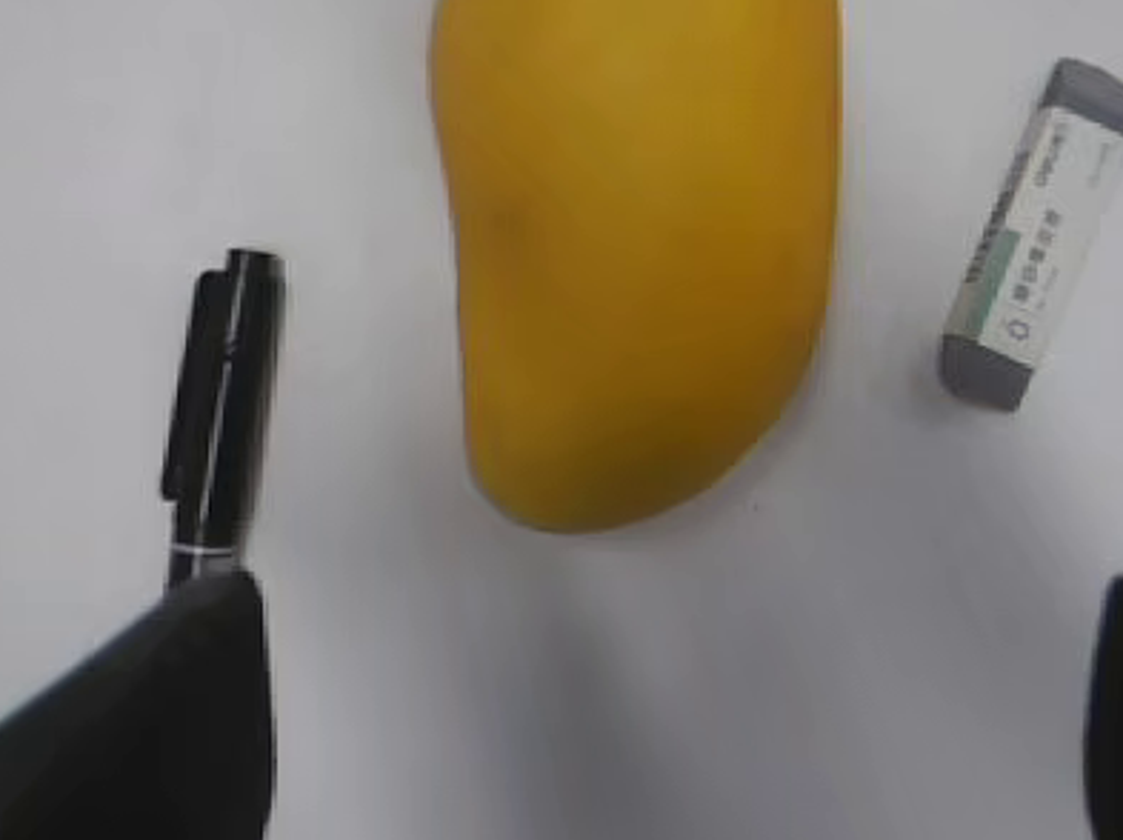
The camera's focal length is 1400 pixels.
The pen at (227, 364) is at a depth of 23 centimetres.
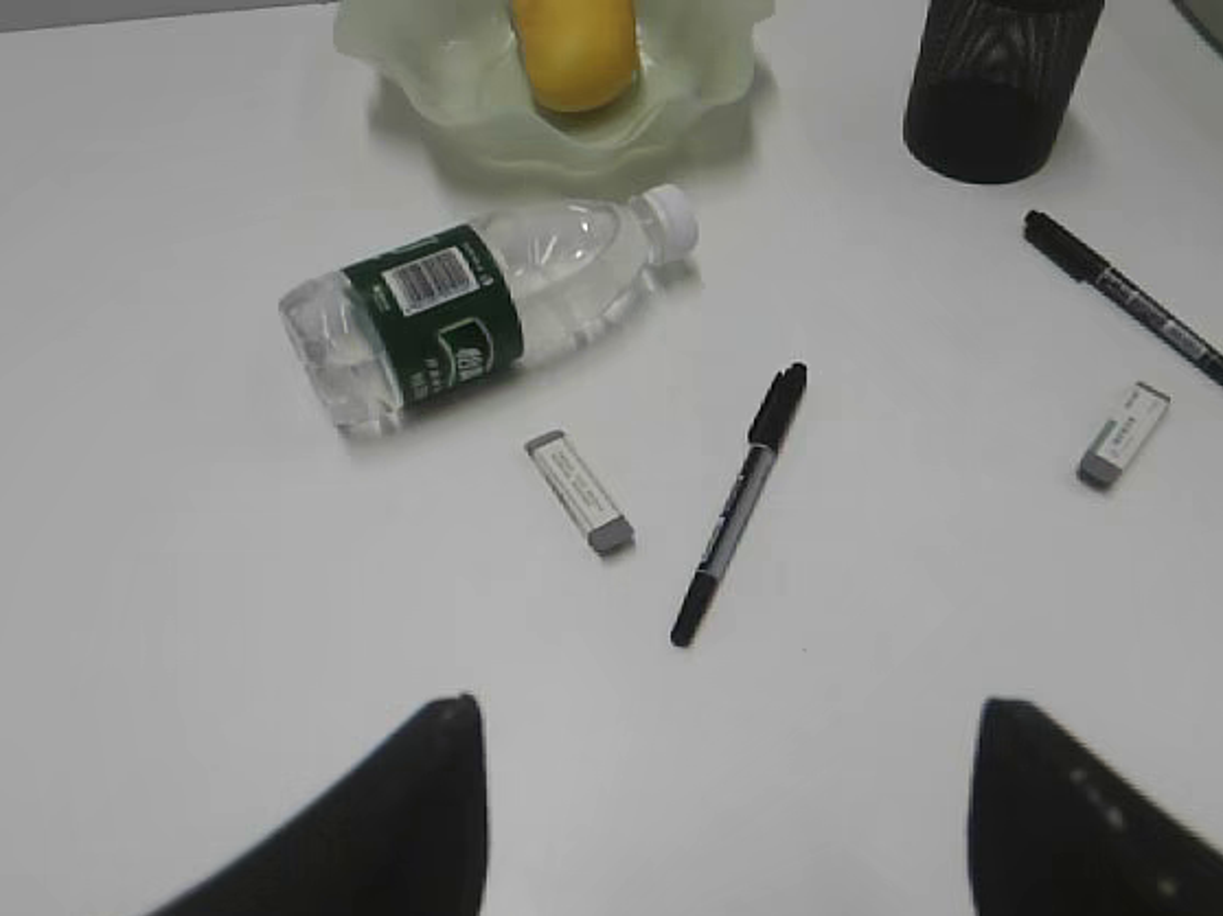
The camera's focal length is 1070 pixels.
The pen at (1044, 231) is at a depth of 51 centimetres.
